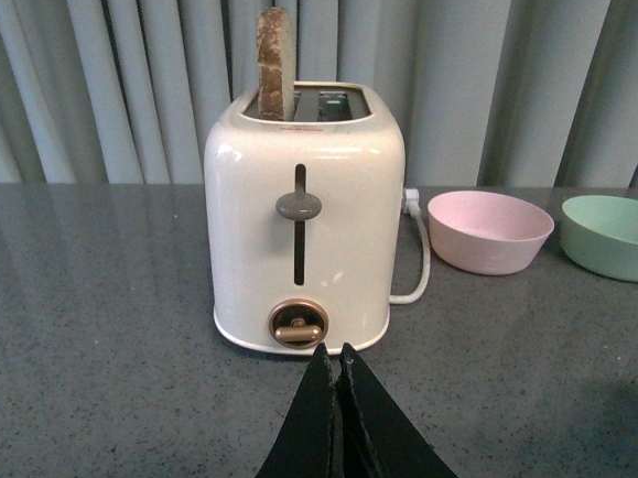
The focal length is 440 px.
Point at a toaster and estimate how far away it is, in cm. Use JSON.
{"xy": [303, 191], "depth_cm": 24.2}
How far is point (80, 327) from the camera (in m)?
0.347
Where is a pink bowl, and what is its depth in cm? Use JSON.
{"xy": [501, 229], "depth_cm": 47.3}
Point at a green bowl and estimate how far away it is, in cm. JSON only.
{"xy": [587, 235], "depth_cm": 40.3}
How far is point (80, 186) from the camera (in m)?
0.614
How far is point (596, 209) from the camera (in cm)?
47.6
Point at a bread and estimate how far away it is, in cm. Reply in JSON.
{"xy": [274, 31], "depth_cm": 29.1}
